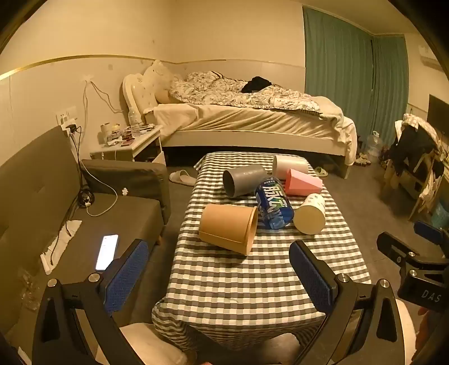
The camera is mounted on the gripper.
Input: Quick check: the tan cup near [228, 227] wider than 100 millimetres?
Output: No
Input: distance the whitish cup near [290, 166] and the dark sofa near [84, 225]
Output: 870 millimetres
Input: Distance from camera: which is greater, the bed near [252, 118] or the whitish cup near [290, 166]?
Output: The bed
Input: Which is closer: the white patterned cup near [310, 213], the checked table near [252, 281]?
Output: The checked table
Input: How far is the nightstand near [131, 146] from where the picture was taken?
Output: 924 millimetres
